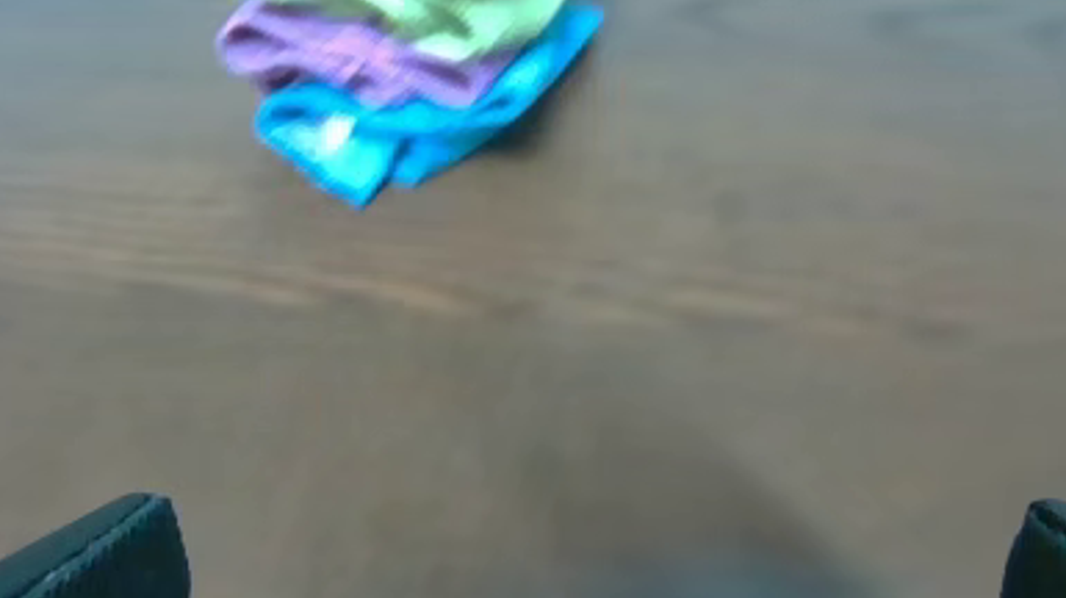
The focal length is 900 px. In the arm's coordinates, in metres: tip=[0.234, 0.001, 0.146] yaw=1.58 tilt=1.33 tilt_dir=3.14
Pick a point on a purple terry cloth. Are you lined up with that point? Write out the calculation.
Purple terry cloth: at (289, 45)
Where the gripper would land, going straight down: below the picture
Error right in the picture ≈ -0.116 m
Error up in the picture ≈ 0.271 m
Picture right, in the arm's axes = (cos(yaw), sin(yaw)) = (cos(1.58), sin(1.58)) = (-0.009, 1.000)
Picture up, in the arm's axes = (-sin(yaw), cos(yaw)) = (-1.000, -0.009)
Move = error right × picture right + error up × picture up = -0.116 × (-0.009, 1.000) + 0.271 × (-1.000, -0.009) = (-0.270, -0.118) m
New position = tip + move = (0.234, 0.001) + (-0.270, -0.118) = (-0.036, -0.117) m
Length of the move = √((-0.270)² + (-0.118)²) = 0.295 m
Lined up (within 0.02 m)? 0.295 ≥ 0.02, so no
